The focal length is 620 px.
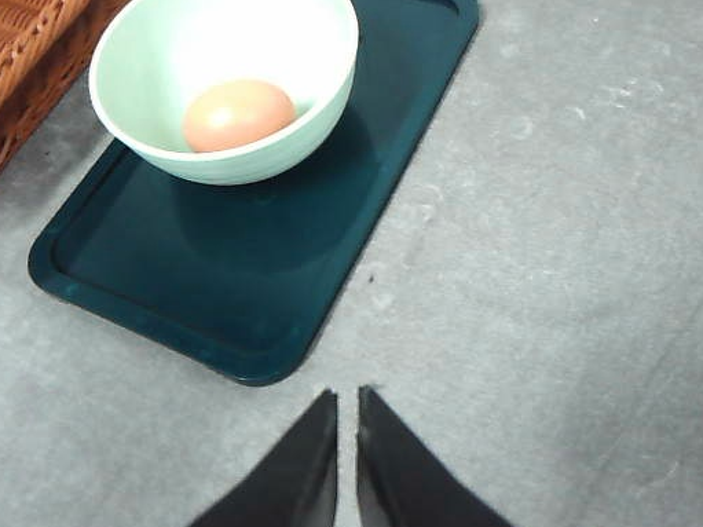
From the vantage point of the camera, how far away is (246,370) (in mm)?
282

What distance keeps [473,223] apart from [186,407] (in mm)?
165

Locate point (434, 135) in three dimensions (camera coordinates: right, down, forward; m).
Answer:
(0.045, -0.070, 0.341)

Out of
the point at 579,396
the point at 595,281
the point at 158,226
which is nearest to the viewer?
the point at 579,396

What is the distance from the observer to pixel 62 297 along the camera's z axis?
0.32 metres

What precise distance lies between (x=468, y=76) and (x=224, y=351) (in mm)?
206

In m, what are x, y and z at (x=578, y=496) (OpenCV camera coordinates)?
(0.090, 0.093, 0.251)

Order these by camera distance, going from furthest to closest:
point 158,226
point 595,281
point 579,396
point 158,226 → point 595,281 → point 579,396

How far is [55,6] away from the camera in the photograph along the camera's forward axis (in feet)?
1.11

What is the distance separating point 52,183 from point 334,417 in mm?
309

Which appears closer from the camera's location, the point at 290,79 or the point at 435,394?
the point at 435,394

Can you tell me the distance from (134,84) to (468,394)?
0.23 meters

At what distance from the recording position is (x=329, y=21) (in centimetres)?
31.7

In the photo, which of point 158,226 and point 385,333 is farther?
point 158,226

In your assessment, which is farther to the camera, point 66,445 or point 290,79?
point 290,79

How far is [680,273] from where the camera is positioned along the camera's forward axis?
0.943 feet

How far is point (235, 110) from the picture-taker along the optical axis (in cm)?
31.5

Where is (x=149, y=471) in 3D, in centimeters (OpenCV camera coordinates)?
(-9.0, 9.2, 27.7)

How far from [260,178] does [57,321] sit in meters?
0.13

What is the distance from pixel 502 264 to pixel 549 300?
27 millimetres

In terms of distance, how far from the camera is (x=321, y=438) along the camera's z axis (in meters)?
0.10

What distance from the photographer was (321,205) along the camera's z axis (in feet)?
1.07

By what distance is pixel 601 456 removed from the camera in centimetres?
25.6
